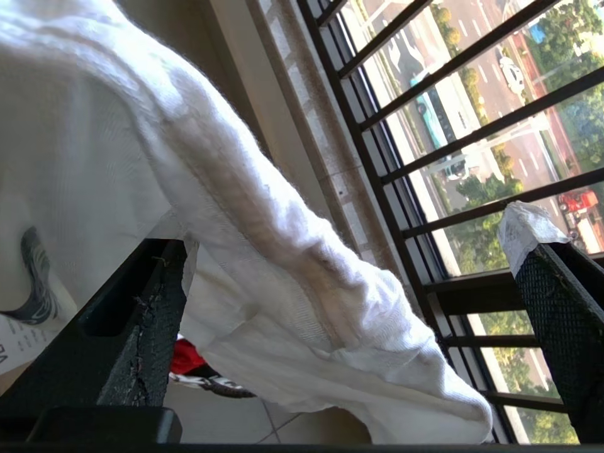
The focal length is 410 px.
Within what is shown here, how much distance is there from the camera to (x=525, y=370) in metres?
0.802

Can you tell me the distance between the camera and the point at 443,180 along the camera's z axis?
33.08 inches

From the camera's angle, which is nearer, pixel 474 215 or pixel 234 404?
pixel 474 215

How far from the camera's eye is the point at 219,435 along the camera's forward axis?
0.917 m

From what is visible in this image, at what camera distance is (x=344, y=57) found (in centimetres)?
93.5

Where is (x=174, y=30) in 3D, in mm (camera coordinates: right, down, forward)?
(-344, -532, 1120)

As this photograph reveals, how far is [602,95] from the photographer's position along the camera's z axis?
0.571m

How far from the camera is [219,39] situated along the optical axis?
3.694 ft

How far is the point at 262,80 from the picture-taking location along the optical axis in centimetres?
101.9

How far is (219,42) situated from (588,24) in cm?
88.0

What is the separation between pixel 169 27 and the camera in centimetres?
111.5

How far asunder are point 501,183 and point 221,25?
828mm

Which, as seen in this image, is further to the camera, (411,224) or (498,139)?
(411,224)

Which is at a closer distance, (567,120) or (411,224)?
(567,120)

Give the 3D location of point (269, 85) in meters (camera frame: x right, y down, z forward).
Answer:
(-0.077, -0.346, 1.005)

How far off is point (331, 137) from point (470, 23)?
36.3cm

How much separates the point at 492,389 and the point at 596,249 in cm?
38.1
